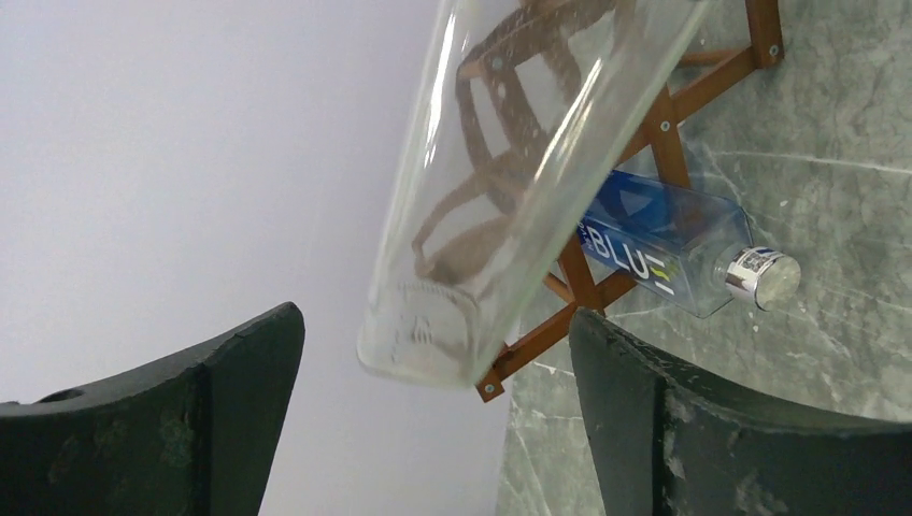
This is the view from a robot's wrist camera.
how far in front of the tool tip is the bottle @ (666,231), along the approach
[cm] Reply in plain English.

The approach depth from the fingertips to the bottle @ (666,231) is about 12.9 cm.

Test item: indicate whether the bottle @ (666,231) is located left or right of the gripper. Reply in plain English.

To grasp the bottle @ (666,231), the jaws have to slide right.

